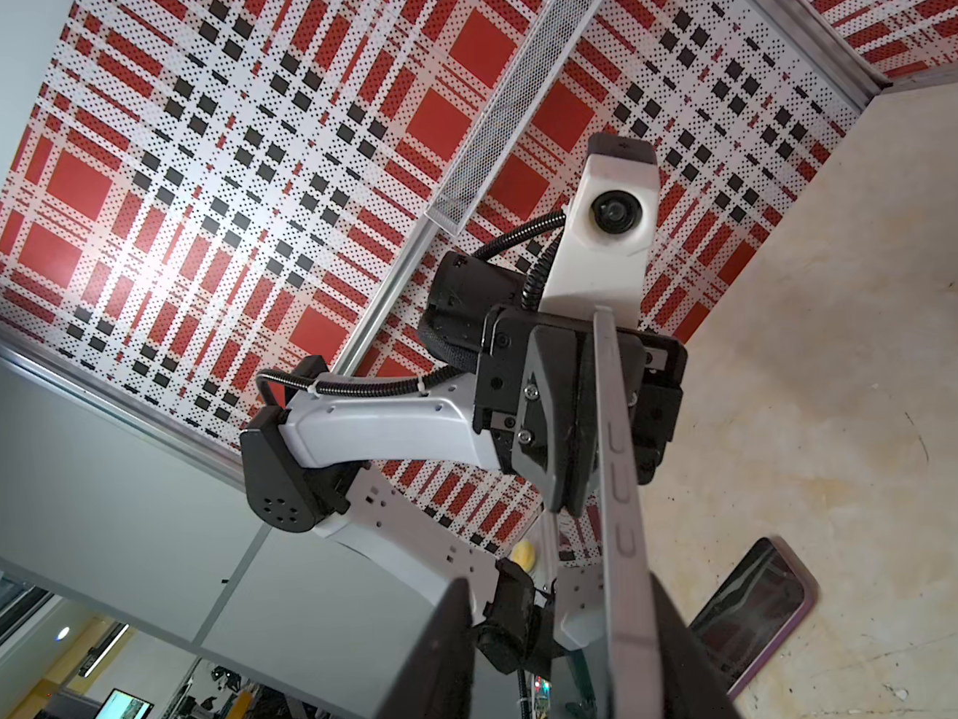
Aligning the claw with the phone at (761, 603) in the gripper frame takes 183 millimetres right and 288 millimetres down.
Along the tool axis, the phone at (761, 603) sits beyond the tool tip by 204 millimetres.
